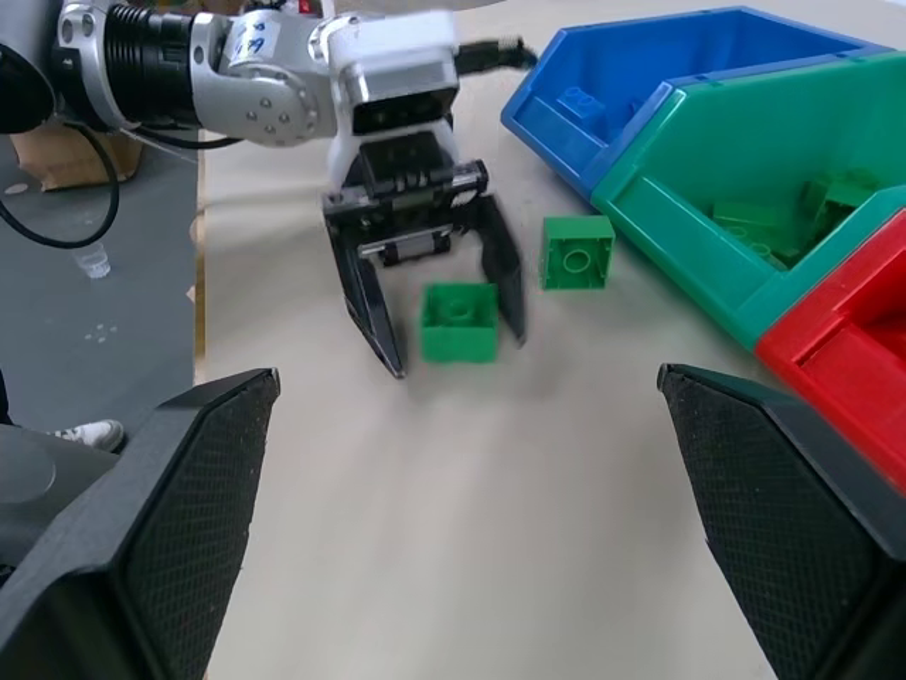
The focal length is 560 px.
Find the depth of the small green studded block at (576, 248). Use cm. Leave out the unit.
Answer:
27.2
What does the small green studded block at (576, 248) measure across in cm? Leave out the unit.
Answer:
3.4
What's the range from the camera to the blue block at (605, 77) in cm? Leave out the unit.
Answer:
37.9
